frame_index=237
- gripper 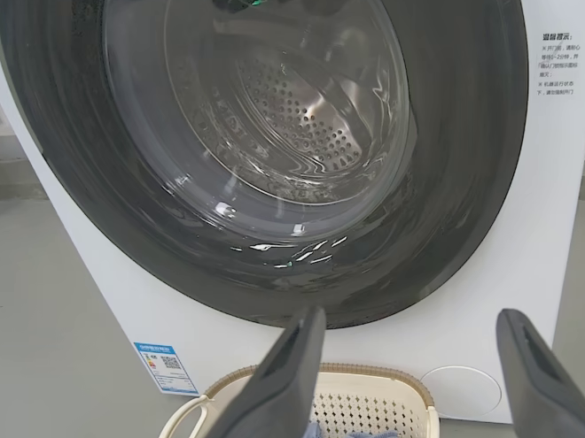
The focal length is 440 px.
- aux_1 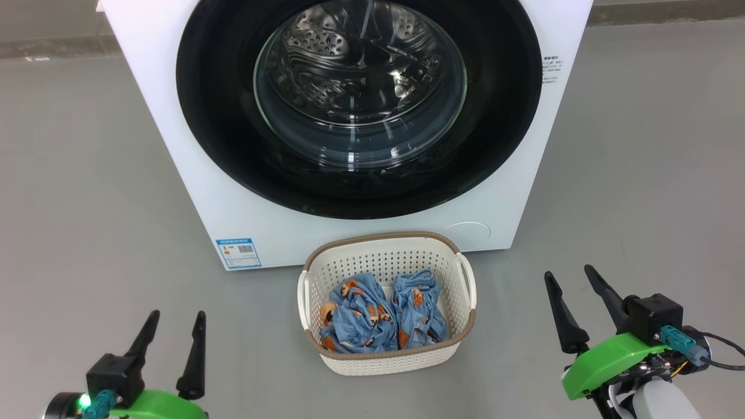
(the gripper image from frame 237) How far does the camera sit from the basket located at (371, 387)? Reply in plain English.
Close to 522 millimeters.

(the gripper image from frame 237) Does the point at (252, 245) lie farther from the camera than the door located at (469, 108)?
yes

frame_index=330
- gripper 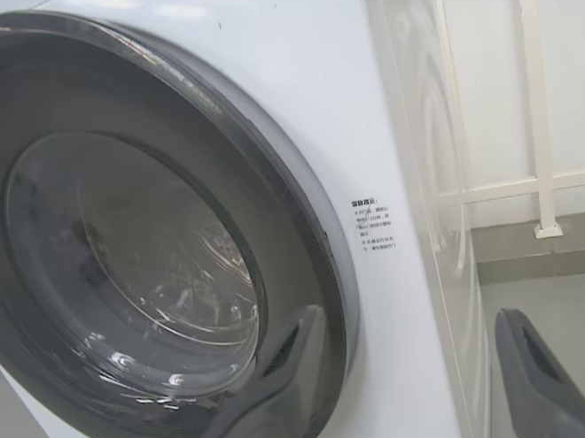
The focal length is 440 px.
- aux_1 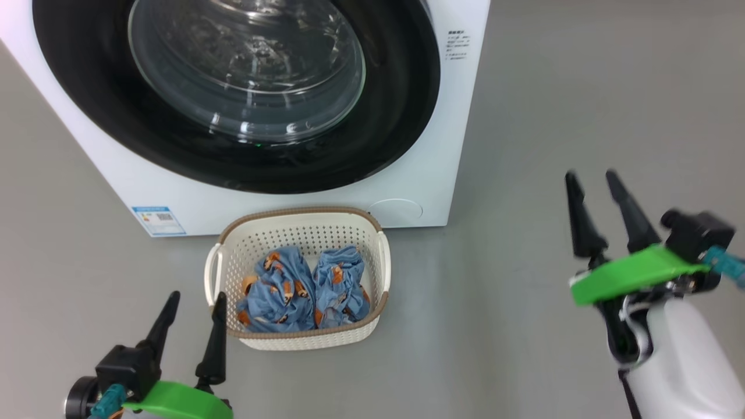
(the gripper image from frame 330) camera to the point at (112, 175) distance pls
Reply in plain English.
Approximately 477 millimeters.

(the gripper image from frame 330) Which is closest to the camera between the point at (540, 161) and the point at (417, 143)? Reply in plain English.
Should be the point at (417, 143).

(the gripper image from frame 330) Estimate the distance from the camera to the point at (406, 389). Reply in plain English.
Estimated at 399 millimeters.

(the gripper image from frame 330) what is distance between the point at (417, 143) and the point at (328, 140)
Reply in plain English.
It comes to 80 millimeters.

